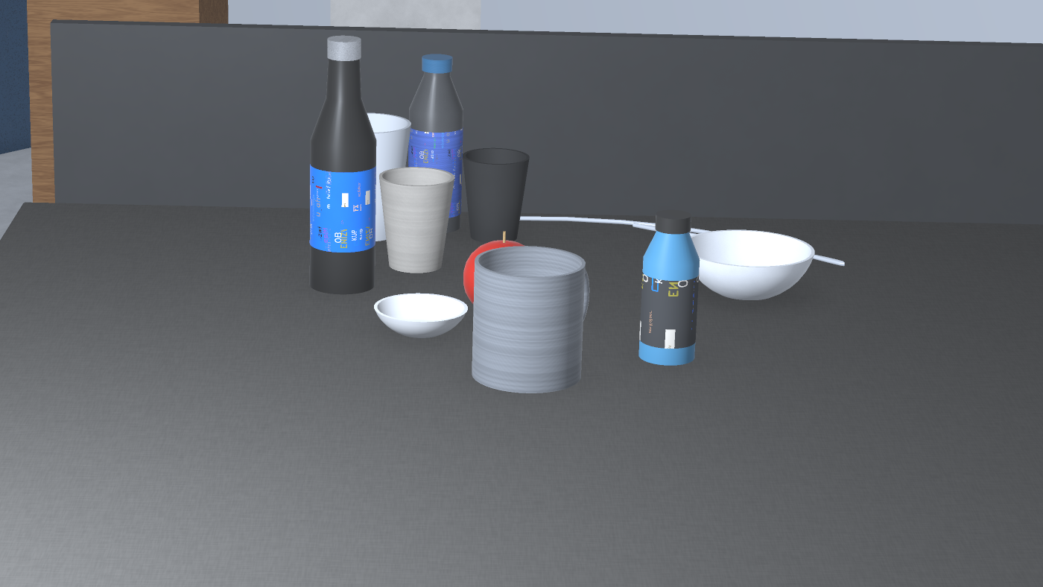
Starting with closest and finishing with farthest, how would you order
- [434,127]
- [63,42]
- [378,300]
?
[378,300] → [434,127] → [63,42]

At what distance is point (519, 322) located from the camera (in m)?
2.016

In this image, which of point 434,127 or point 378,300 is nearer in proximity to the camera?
point 378,300

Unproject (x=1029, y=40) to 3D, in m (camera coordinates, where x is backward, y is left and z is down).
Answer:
(-4.880, -0.997, -0.496)

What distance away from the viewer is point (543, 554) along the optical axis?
5.641 feet

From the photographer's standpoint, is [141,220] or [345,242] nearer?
[345,242]

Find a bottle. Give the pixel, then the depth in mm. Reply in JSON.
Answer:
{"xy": [343, 179], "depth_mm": 2242}

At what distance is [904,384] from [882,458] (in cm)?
18.0

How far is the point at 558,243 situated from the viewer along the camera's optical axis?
8.047 ft

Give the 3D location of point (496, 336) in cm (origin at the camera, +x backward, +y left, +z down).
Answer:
(-202.8, 2.0, 3.5)

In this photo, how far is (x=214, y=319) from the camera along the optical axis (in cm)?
219.4

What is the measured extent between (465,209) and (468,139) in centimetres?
8.2

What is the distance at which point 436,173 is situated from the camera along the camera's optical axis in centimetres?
237.0

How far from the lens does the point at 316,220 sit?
226.4 centimetres

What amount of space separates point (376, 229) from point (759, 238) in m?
0.376

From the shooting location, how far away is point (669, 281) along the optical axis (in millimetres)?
2089

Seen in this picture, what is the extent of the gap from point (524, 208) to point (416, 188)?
0.533 m

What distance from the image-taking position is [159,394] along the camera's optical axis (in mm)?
2005
